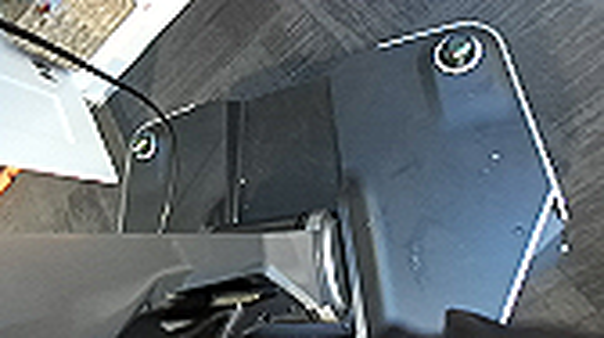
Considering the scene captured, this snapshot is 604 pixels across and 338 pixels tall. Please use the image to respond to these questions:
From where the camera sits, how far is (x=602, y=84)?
0.521 m
